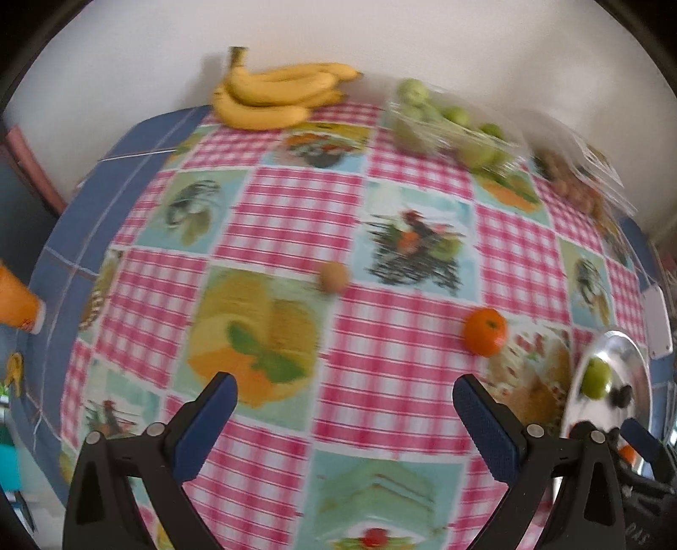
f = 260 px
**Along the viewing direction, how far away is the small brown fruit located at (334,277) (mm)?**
I'd say 194 mm.

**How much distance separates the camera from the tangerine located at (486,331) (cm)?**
About 17.0 cm.

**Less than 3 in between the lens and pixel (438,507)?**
no

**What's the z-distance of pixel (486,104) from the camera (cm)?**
Around 28.3 cm.

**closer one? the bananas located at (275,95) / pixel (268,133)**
The bananas located at (275,95) is nearer.

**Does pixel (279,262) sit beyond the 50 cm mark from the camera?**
no

